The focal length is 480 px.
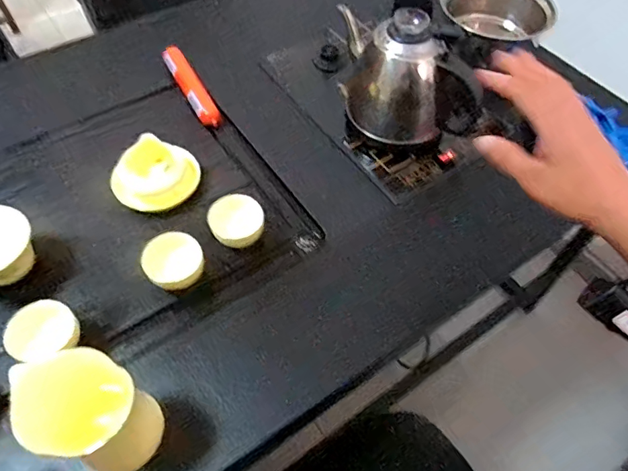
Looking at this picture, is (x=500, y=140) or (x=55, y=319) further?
(x=55, y=319)

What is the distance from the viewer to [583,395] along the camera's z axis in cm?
95.0

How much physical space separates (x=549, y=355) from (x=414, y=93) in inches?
26.70

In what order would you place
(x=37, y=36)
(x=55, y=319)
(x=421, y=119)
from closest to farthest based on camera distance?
(x=55, y=319)
(x=421, y=119)
(x=37, y=36)

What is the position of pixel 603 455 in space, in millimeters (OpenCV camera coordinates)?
(581, 439, 930)

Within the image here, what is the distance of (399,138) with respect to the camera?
658 millimetres

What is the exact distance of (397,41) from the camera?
1.858 ft

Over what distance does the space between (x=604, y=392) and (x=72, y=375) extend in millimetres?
969

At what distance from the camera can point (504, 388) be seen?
1.015 metres

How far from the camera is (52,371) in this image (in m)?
0.373

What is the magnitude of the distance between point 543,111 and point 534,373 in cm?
79.8

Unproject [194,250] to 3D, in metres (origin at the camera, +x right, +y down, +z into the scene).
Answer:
(-0.125, 0.016, 0.513)

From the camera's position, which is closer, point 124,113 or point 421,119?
point 421,119

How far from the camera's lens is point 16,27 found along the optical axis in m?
1.699

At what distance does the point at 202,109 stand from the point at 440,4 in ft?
1.195

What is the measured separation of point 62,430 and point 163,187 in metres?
0.298

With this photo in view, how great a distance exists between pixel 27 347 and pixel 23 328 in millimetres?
19

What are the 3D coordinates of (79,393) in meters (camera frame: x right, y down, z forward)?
(-0.176, 0.119, 0.372)

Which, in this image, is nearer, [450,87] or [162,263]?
[162,263]

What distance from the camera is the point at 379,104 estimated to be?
2.070 ft

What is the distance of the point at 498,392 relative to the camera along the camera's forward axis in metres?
1.018

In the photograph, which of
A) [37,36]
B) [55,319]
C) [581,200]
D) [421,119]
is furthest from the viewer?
[37,36]

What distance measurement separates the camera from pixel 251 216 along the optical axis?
541 mm
